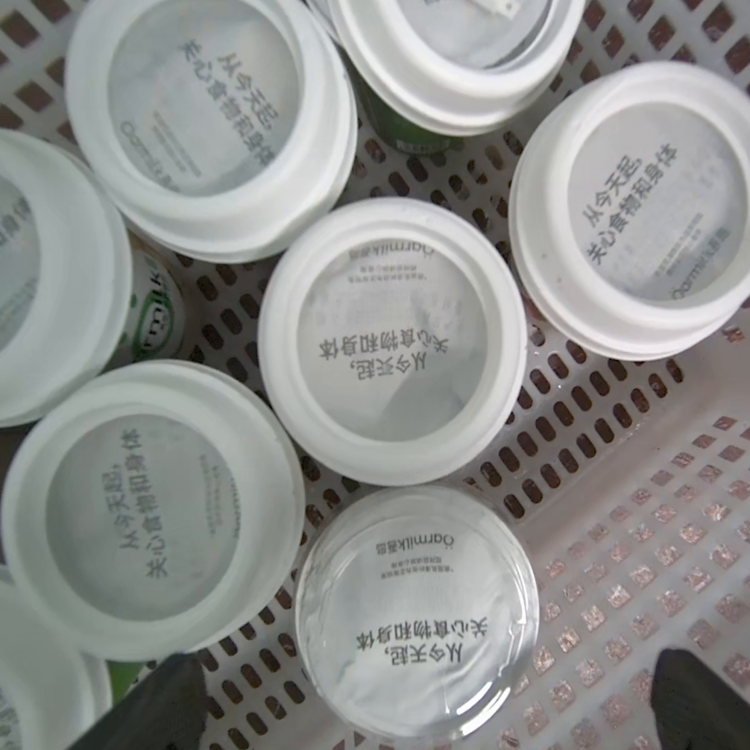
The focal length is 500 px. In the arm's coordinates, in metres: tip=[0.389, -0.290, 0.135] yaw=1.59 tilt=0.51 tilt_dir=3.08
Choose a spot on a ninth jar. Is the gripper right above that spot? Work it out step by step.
Ninth jar: at (413, 614)
Going straight down, the gripper lands at: (419, 577)
Error right in the picture ≈ -0.001 m
Error up in the picture ≈ -0.011 m
Picture right, in the arm's axes = (cos(yaw), sin(yaw)) = (cos(1.59), sin(1.59)) = (-0.019, 1.000)
Picture up, in the arm's axes = (-sin(yaw), cos(yaw)) = (-1.000, -0.019)
Move = error right × picture right + error up × picture up = -0.001 × (-0.019, 1.000) + (-0.011) × (-1.000, -0.019) = (0.011, -0.001) m
New position = tip + move = (0.389, -0.290) + (0.011, -0.001) = (0.400, -0.291) m
Distance to move = √(0.011² + (-0.001)²) = 0.011 m
Lined up (within 0.02 m)? 0.011 < 0.02, so yes
